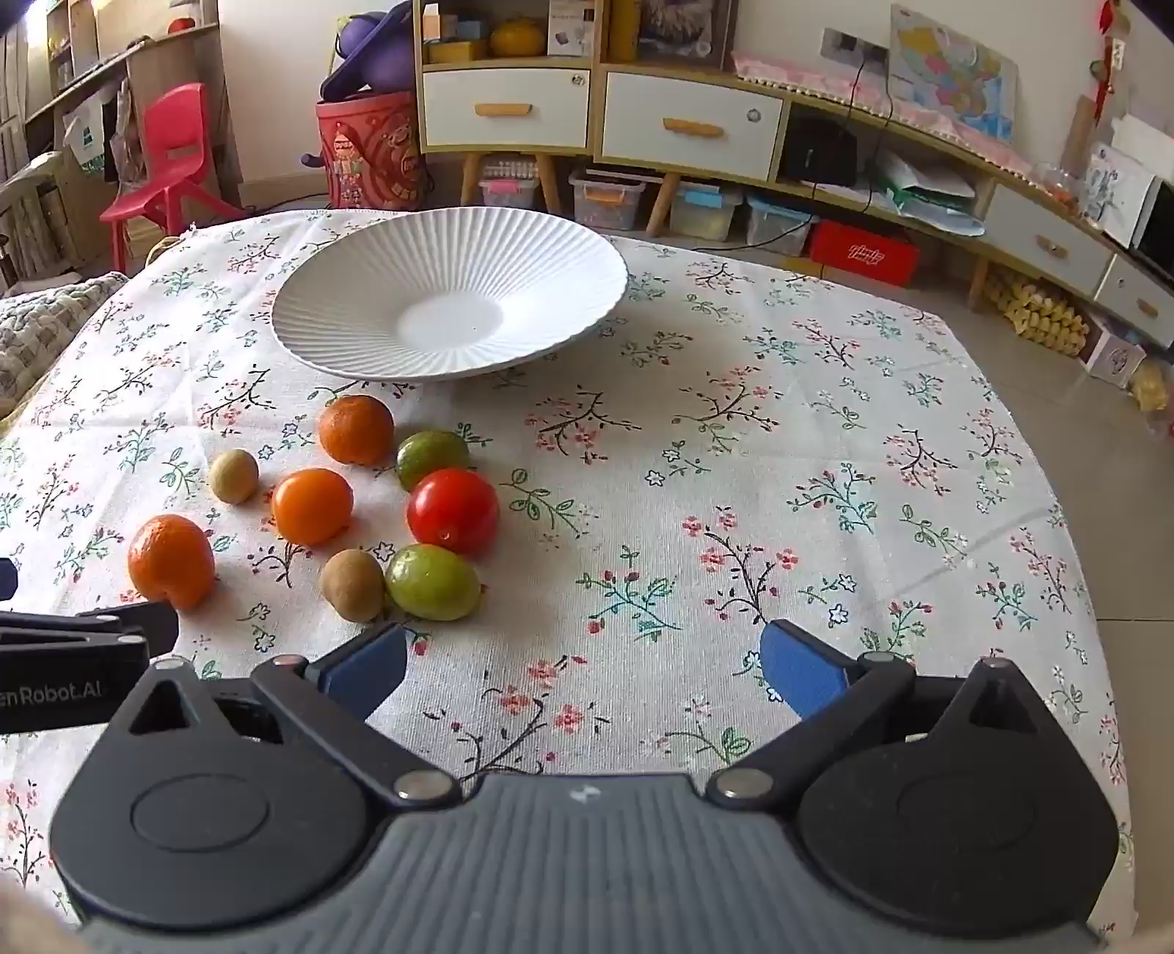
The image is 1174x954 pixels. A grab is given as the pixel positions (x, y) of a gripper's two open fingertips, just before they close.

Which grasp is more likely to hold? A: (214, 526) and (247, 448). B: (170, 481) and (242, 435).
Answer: A

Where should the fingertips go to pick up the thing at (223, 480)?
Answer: [[200, 510], [278, 459]]

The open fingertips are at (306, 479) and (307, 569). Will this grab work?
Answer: Yes

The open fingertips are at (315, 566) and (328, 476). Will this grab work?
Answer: Yes

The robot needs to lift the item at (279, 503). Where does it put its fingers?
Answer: [[263, 550], [373, 486]]

